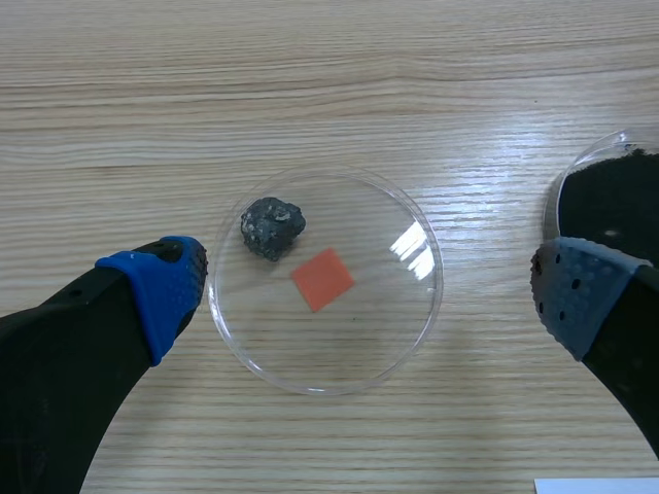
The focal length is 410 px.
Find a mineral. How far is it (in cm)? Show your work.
Position in the image: (273, 227)
Opposite edges: (251, 251), (286, 203)
Span in the image = sqrt((286 - 251)^2 + (251 - 203)^2) = 59 px
True span ≈ 2.4 cm
Depth = focal length * true span / span in the image = 410 * 2.4 / 59 = 16.7 cm
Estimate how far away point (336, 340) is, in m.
0.162
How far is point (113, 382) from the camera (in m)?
0.080
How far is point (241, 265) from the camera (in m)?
0.172
